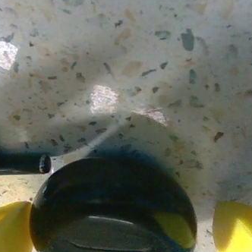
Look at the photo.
Work out how far left or right the charging case at (111, 224) is from the claw. Answer in cm. Reply in plain English.
The lateral shift required before the jaws line up with the charging case at (111, 224) is 0.3 centimetres left.
How far is the charging case at (111, 224) from where the picture was taken in cm? Reply in plain English.
The range from the camera to the charging case at (111, 224) is 7.3 centimetres.
